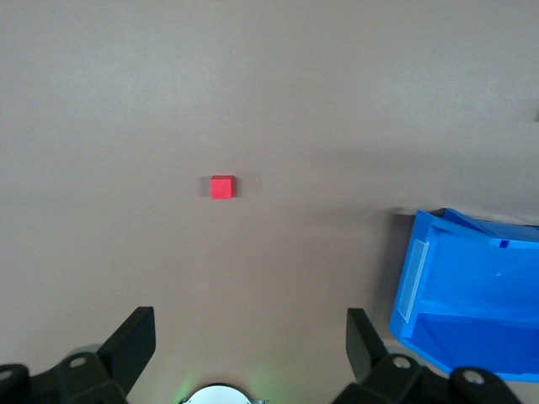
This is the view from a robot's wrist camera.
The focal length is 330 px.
the red cube est. width	4 cm
farther from camera (the red cube vs the blue bin)	The blue bin
